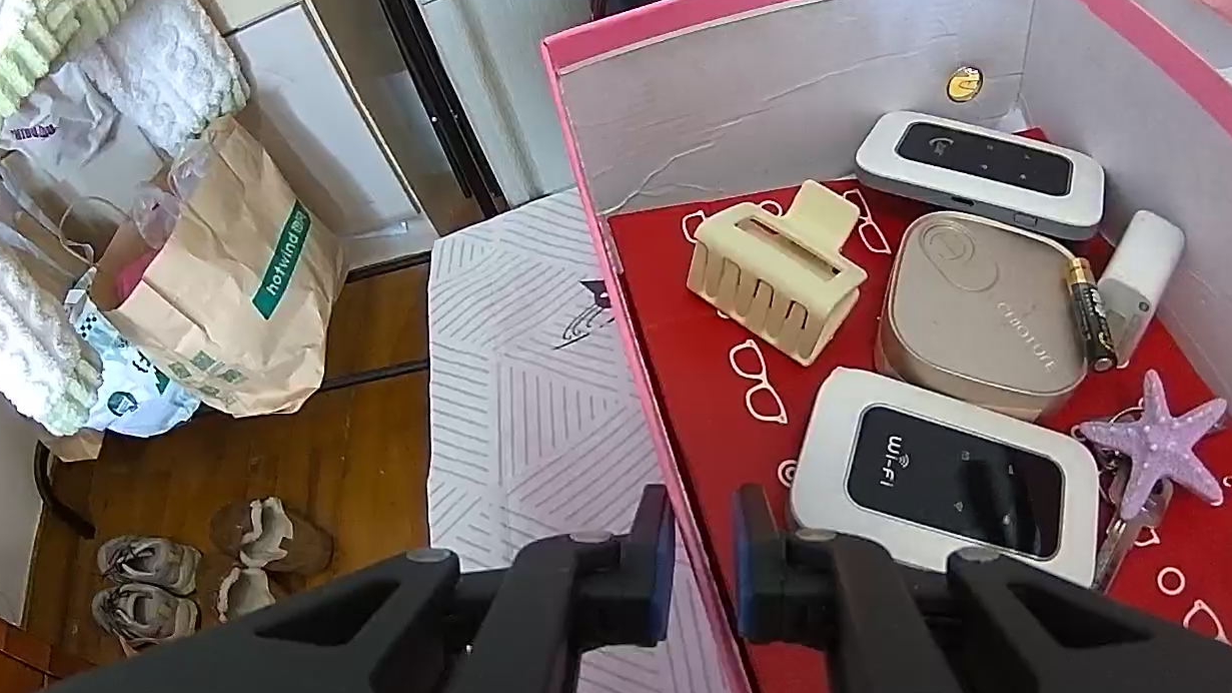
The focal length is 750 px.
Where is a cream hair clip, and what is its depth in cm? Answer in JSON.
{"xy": [776, 280], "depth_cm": 23.3}
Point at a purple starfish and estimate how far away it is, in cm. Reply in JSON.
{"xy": [1156, 446], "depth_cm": 20.8}
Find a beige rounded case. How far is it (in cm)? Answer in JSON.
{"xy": [981, 330], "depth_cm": 23.2}
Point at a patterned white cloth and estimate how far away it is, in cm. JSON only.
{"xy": [530, 391], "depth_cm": 28.4}
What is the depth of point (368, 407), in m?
1.11
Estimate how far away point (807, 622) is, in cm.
9.7
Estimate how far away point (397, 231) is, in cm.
124.1
